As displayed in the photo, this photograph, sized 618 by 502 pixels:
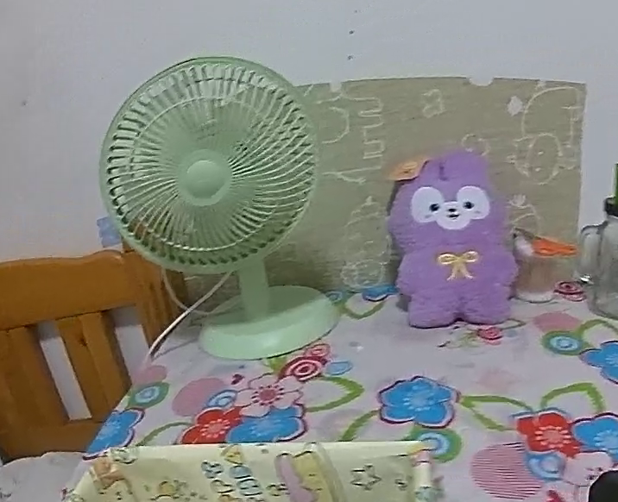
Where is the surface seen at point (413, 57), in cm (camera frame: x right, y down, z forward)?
(11.6, -25.3, 64.4)

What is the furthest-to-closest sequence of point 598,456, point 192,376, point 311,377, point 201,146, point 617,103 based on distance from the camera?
point 617,103 → point 192,376 → point 311,377 → point 201,146 → point 598,456

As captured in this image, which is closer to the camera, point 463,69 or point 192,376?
point 192,376

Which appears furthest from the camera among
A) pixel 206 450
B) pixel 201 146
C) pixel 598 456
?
pixel 201 146

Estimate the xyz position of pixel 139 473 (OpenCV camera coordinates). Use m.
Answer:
(-0.106, 0.122, 0.285)

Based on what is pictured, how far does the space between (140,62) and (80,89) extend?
0.10 m

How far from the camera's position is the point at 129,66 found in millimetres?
691

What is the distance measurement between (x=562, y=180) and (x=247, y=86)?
0.43 meters

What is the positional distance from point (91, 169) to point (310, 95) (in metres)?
0.33

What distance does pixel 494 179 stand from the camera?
0.67m

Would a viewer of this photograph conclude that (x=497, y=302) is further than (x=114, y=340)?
No

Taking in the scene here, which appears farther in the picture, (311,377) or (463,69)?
(463,69)

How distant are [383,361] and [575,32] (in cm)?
49.1

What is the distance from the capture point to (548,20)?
600 mm

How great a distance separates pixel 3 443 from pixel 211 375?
2.081 ft

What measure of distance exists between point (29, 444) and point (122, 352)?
0.31 meters

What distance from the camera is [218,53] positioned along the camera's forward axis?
675mm

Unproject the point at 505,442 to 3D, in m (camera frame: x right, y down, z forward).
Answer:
(0.152, 0.148, 0.373)

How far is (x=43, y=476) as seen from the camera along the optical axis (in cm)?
57.4

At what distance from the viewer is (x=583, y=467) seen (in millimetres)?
327

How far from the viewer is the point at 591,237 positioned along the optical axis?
1.897 ft

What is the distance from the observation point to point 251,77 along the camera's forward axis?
0.47 m

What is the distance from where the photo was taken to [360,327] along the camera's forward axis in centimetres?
61.7
